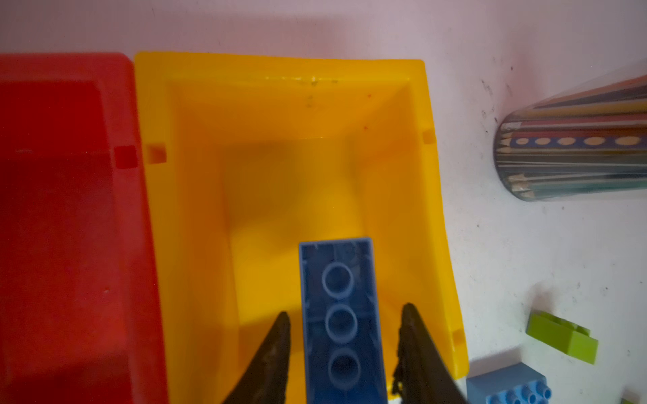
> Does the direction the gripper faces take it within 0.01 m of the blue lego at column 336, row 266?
no
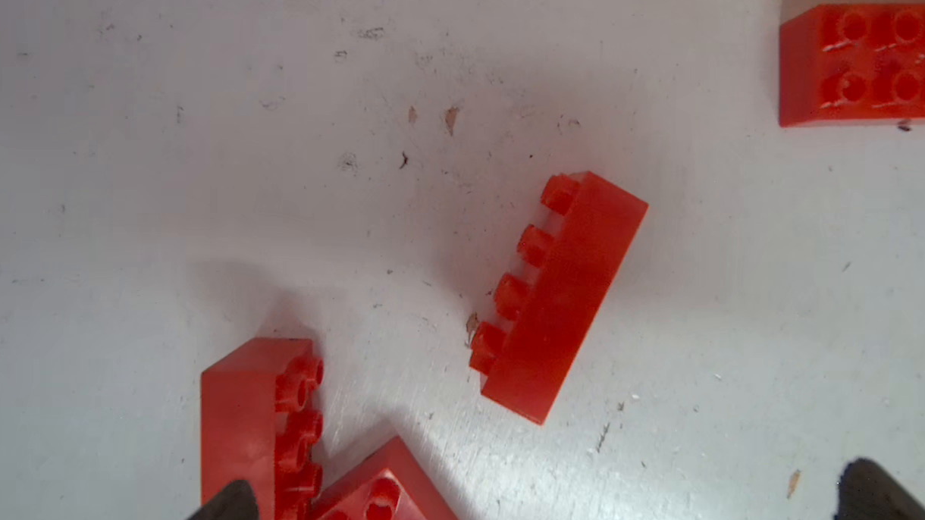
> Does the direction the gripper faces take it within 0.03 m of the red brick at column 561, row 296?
yes
